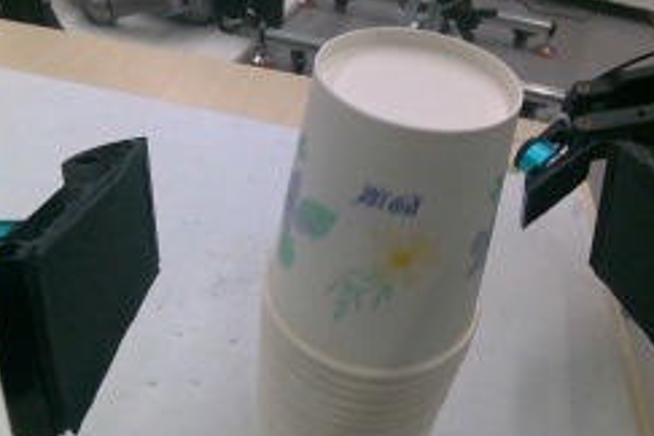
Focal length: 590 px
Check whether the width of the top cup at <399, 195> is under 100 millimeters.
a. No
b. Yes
b
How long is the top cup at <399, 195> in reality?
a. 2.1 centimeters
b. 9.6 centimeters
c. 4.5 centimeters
b
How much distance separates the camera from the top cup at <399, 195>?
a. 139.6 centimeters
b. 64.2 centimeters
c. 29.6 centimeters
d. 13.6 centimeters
d
